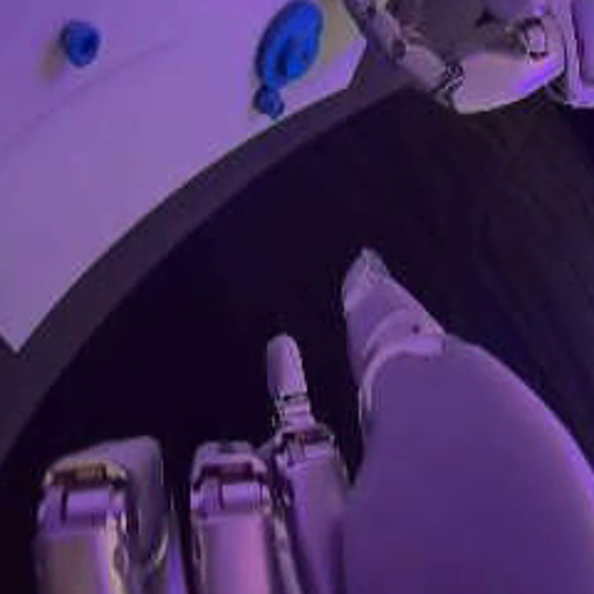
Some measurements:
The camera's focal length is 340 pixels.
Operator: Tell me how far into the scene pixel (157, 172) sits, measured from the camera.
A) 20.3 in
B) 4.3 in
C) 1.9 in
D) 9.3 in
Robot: D)
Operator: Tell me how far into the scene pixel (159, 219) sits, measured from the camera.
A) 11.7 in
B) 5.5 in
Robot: A)
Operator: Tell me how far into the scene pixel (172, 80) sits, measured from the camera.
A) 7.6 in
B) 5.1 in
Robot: A)
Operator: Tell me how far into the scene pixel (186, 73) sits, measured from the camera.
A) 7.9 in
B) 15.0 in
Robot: A)
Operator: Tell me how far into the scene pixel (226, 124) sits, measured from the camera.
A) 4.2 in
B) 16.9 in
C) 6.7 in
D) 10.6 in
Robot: D)
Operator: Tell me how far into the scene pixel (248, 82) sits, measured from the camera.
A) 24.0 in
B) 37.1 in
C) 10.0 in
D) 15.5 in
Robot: C)
